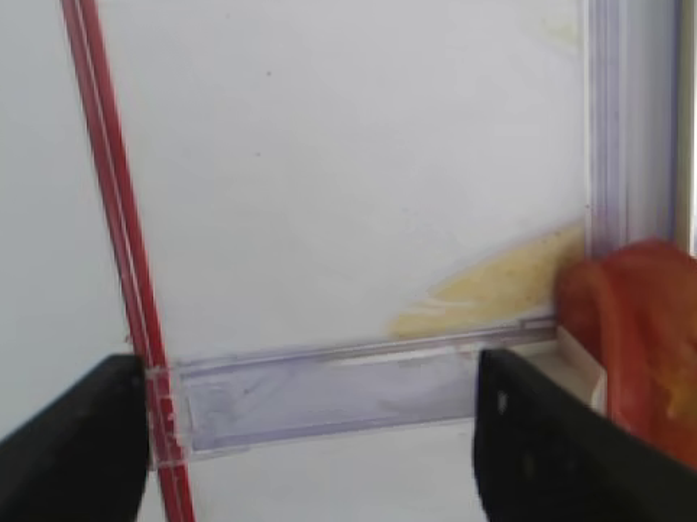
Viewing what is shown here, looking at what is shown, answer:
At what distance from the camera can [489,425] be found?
0.11 metres

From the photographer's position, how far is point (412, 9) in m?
0.22

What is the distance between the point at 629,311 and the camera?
0.22 metres

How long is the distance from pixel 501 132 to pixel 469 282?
5.4 cm

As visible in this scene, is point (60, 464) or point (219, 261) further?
point (219, 261)

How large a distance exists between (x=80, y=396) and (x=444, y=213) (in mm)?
169

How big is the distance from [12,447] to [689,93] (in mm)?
231

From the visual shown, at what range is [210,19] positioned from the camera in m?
0.22

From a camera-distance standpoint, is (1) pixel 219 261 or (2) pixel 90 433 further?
(1) pixel 219 261

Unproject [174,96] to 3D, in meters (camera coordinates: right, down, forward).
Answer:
(-0.057, -0.054, 0.227)

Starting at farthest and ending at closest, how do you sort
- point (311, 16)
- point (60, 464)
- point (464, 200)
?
1. point (464, 200)
2. point (311, 16)
3. point (60, 464)

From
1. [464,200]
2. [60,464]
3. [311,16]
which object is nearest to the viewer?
[60,464]

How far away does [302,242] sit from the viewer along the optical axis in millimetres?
246

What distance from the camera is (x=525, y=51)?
232mm

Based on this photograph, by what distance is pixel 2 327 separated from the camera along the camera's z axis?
24.7cm

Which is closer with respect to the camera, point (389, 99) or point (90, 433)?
point (90, 433)

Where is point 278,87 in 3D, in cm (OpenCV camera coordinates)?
(-2.3, -5.7, 22.9)

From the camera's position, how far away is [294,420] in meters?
0.27

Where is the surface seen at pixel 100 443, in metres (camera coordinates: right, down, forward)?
(-0.033, 0.024, 0.095)

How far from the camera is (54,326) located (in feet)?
0.81

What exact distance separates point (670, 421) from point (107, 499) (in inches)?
7.32

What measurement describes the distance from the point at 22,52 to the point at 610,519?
21.4 centimetres

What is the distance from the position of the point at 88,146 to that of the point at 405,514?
0.18 metres
